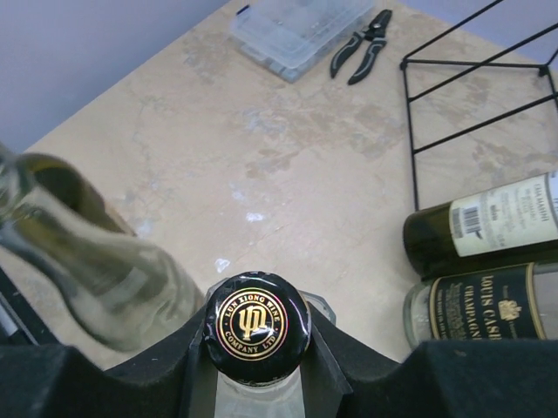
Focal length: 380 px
**Question:** Identify the one closer to the camera: the black gold-printed cap at 258,325 or pixel 6,267.
A) pixel 6,267
B) the black gold-printed cap at 258,325
**Answer:** B

**Question:** Which has more distance from the camera: pixel 530,264 or the rack at 491,97?
A) pixel 530,264
B) the rack at 491,97
**Answer:** B

**Question:** Distance from camera to pixel 296,353: does it exceed 200mm?
A) No
B) Yes
**Answer:** A

**Question:** Could you tell me how far apart pixel 511,127 and the black gold-printed cap at 258,325 really are?
A) 1001mm
B) 535mm
**Answer:** B

**Question:** Compute the depth of pixel 250,224 in camera coordinates.
A) 937mm
B) 456mm
**Answer:** B

**Question:** Estimate the distance between the camera and pixel 296,233.
A) 897mm
B) 448mm
C) 223mm
**Answer:** B

**Question:** Pixel 530,264 from the rack at 491,97, distance?
A) 165mm
B) 323mm
**Answer:** B

**Question:** Determine whether pixel 67,138 is positioned at a distance of less than 290mm from the camera.
A) No
B) Yes
**Answer:** A

